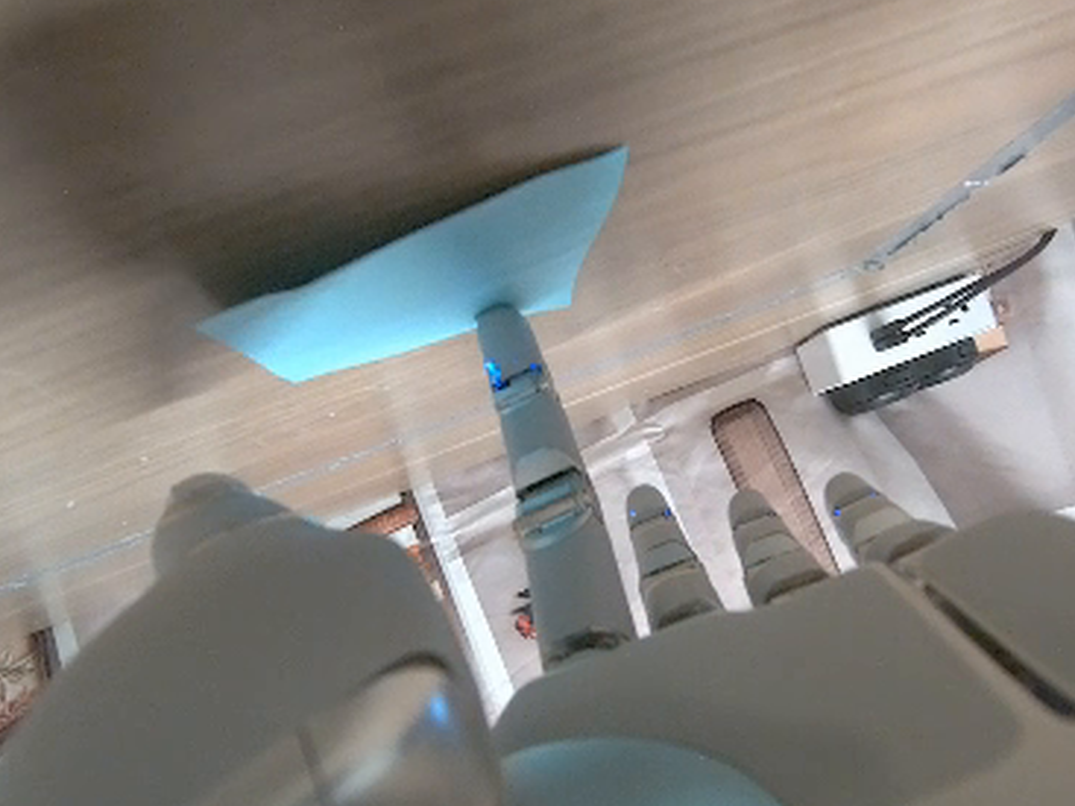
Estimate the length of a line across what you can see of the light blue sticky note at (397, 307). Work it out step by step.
Physical size: about 8.1 cm
Opposite edges: (260, 366), (605, 218)
Size in pixels = sqrt((605 - 260)^2 + (366 - 218)^2) = 375 px
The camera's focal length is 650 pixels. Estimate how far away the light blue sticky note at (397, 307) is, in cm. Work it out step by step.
Distance from the camera = focal length * physical size / size in pixels = 650 * 8.1 / 375 = 14.0 cm
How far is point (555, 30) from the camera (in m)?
0.078
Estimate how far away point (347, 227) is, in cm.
10.4
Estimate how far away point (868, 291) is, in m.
0.425
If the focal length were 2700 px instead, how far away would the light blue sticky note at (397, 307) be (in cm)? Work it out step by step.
Distance from the camera = focal length * physical size / size in pixels = 2700 * 8.1 / 375 = 58.3 cm
